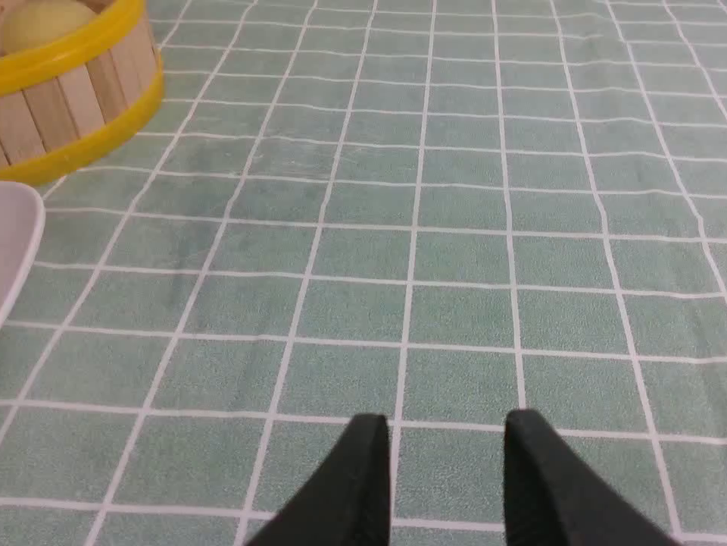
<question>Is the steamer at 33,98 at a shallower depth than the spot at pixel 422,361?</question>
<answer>No.</answer>
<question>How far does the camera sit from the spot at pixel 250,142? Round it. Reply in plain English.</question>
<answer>The depth of the spot at pixel 250,142 is 42 cm.</answer>
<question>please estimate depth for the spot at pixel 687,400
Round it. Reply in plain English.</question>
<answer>In this image, the depth of the spot at pixel 687,400 is roughly 26 cm.</answer>
